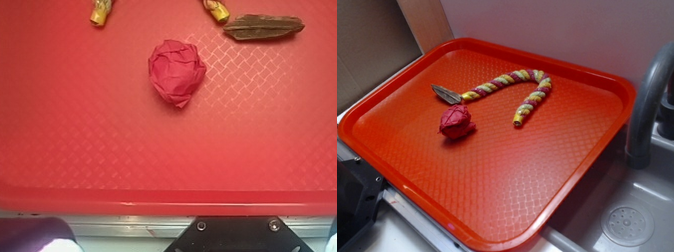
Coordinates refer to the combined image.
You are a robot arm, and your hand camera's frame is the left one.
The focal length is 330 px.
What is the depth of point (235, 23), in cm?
29.1
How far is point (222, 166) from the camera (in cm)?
29.0
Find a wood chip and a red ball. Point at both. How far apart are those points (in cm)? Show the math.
Wood chip: pixel (264, 27), depth ≈ 28.6 cm
Red ball: pixel (177, 72), depth ≈ 26.0 cm
Difference in the image plane ≈ 8.6 cm
Depth difference = 28.6 − 26.0 = 2.6 cm
Straight-line distance = √(difference in the image plane² + depth difference²) = √(8.6² + 2.6²) = 9.0 cm
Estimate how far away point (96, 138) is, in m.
0.293
